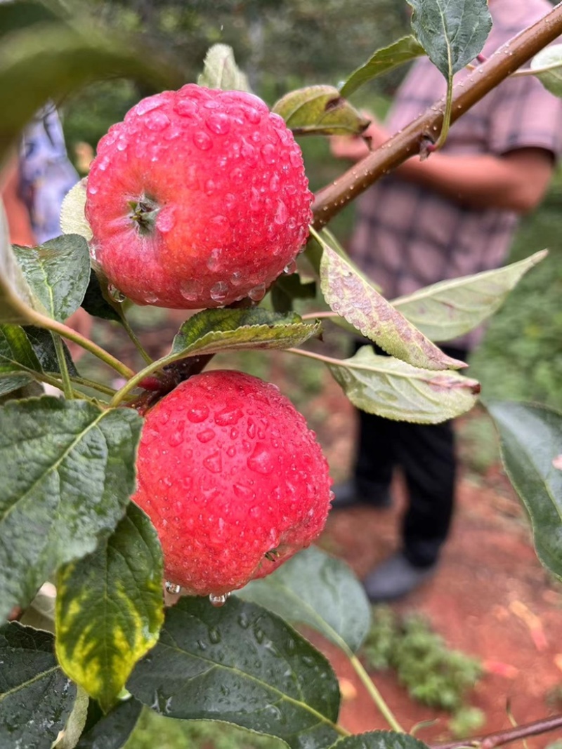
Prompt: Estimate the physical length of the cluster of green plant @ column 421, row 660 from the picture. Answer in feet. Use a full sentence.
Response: At its longest, the cluster of green plant @ column 421, row 660 measures roughly 1.5 ft.

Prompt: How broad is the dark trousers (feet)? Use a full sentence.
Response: The dark trousers measures 1.1 ft across.

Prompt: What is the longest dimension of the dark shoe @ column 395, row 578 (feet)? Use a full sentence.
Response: Physically, the dark shoe @ column 395, row 578 is about 0.9 ft in length.

